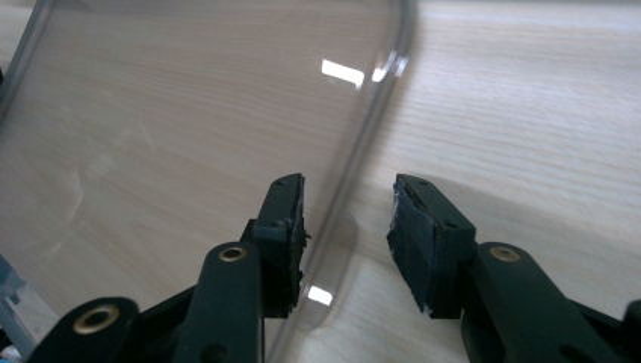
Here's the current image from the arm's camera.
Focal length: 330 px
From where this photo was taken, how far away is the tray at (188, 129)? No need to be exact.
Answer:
17cm
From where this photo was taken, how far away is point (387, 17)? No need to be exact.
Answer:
13cm
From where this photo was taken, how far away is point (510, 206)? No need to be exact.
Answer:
10cm
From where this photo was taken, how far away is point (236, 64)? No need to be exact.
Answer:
16cm
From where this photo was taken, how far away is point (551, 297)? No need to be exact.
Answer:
5cm
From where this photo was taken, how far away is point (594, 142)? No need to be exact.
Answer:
9cm
